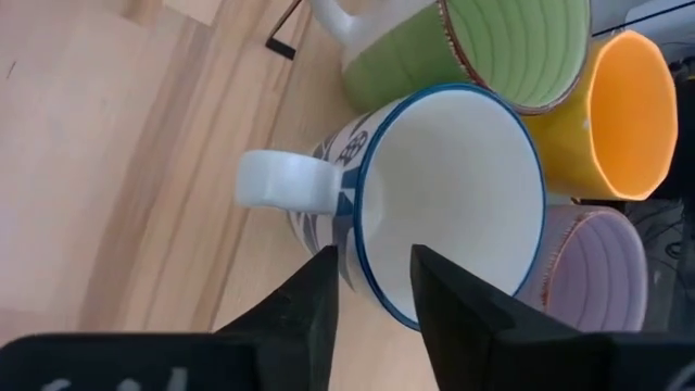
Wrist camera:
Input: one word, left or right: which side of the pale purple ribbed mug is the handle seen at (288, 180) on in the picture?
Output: left
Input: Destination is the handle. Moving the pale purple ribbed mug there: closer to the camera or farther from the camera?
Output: closer
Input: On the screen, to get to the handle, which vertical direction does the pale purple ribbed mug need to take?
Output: up
